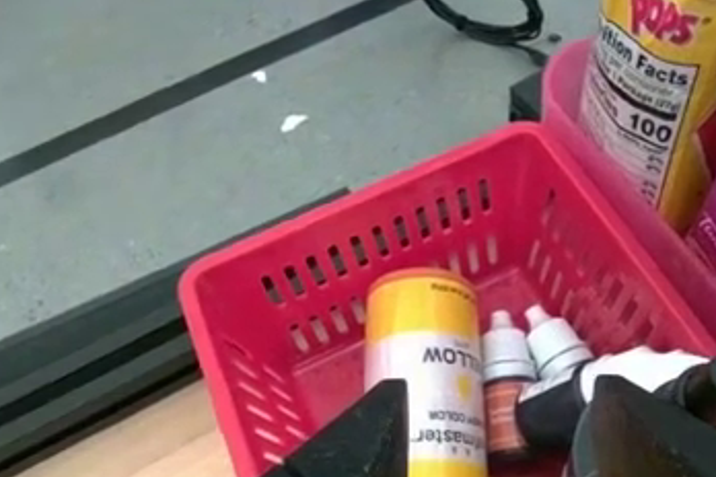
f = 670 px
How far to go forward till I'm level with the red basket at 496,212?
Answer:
4.2 in
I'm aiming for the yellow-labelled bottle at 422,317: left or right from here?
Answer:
Left
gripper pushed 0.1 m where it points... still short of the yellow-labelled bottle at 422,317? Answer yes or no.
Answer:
No
